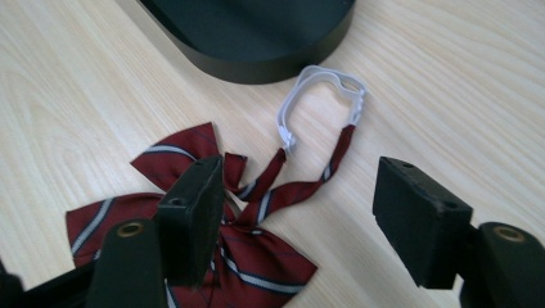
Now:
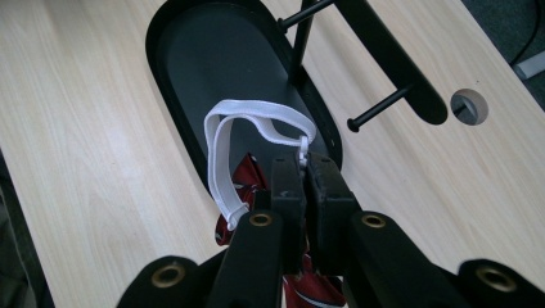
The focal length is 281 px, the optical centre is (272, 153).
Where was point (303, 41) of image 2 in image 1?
out of view
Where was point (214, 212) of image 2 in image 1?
[201, 86]
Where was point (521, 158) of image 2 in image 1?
out of view
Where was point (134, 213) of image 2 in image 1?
[93, 116]
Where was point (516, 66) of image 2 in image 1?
out of view
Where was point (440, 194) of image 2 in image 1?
out of view
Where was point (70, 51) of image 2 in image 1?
out of view
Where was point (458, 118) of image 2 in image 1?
out of view
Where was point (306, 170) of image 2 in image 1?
on the gripper
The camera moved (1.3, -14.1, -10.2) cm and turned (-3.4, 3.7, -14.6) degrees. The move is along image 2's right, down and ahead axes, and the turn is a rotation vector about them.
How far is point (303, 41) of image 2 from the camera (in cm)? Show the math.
In image 1: out of view, so can't triangulate
Estimated depth ≈ 25.6 cm
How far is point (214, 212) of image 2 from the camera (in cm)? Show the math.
In image 1: (201, 86)
Lens distortion: small
Corrected for the turn = (201, 86) rotated by (3.4, -3.7, 14.6) degrees = (202, 48)
Parallax in y = 48 - 212 = -164 px
Pixels from centre = 48 - 153 = -105 px
Depth = (focal length · move down - pixels from centre · move ahead) / parallax = (281 · (-14.1) - (-105) · (-10.2)) / (-164) = (-3962.1 - 1071) / (-164) = -5033.1 / (-164) = 30.7 cm
